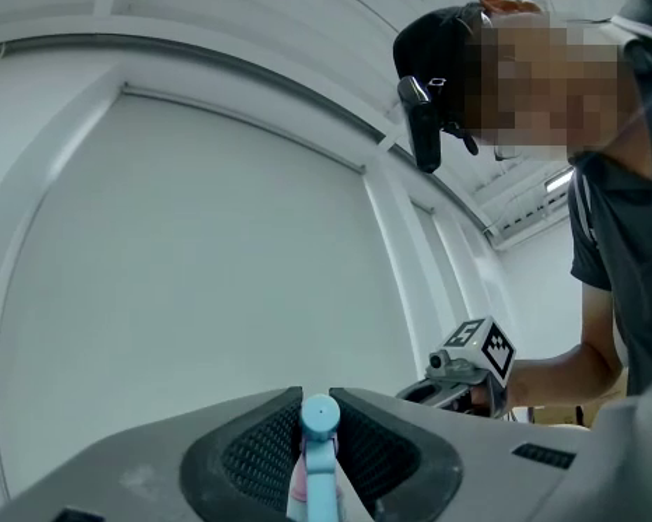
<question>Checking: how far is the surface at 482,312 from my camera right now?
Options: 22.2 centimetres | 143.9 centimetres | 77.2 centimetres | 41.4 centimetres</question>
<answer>143.9 centimetres</answer>
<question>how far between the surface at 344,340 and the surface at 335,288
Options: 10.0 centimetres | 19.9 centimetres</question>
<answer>19.9 centimetres</answer>
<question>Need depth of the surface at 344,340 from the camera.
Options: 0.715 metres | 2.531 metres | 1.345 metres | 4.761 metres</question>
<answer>0.715 metres</answer>
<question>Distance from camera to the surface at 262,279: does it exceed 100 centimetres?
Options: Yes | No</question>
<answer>No</answer>
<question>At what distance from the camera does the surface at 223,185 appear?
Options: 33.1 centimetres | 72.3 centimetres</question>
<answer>72.3 centimetres</answer>
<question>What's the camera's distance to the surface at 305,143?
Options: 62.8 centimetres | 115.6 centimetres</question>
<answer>115.6 centimetres</answer>
